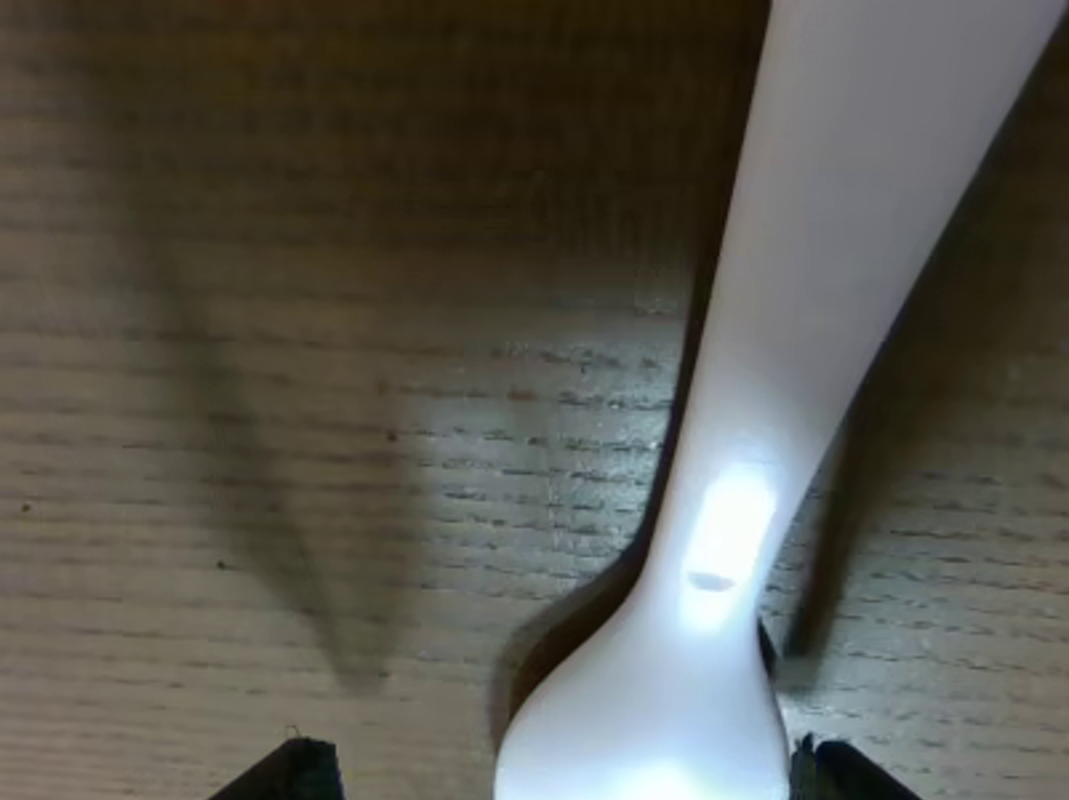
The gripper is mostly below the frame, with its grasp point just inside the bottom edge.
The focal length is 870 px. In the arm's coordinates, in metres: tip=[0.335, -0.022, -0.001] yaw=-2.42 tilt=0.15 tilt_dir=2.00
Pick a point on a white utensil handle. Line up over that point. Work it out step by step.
White utensil handle: pixel (889, 78)
Going straight down, the gripper lands at: (549, 760)
Error right in the image ≈ 0.024 m
Error up in the image ≈ 0.071 m
Image right, in the arm's axes = (cos(yaw), sin(yaw)) = (cos(-2.42), sin(-2.42)) = (-0.751, -0.661)
Image up, in the arm's axes = (-sin(yaw), cos(yaw)) = (0.661, -0.751)
Move = error right × image right + error up × image up = 0.024 × (-0.751, -0.661) + 0.071 × (0.661, -0.751) = (0.029, -0.069) m
Target = tip + move = (0.335, -0.022) + (0.029, -0.069) = (0.364, -0.091) m
Distance to move = √(0.029² + (-0.069)²) = 0.075 m
Lined up before moving (within 0.02 m)? 0.075 ≥ 0.02, so no
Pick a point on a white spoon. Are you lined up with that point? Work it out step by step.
White spoon: pixel (641, 764)
Going straight down, the gripper lands at: (549, 760)
Error right in the image ≈ 0.011 m
Error up in the image ≈ 0.001 m
Image right, in the arm's axes = (cos(yaw), sin(yaw)) = (cos(-2.42), sin(-2.42)) = (-0.751, -0.661)
Image up, in the arm's axes = (-sin(yaw), cos(yaw)) = (0.661, -0.751)
Move = error right × image right + error up × image up = 0.011 × (-0.751, -0.661) + 0.001 × (0.661, -0.751) = (-0.008, -0.008) m
Target = tip + move = (0.335, -0.022) + (-0.008, -0.008) = (0.327, -0.030) m
Distance to move = √((-0.008)² + (-0.008)²) = 0.011 m
Lined up (within 0.02 m)? 0.011 < 0.02, so yes
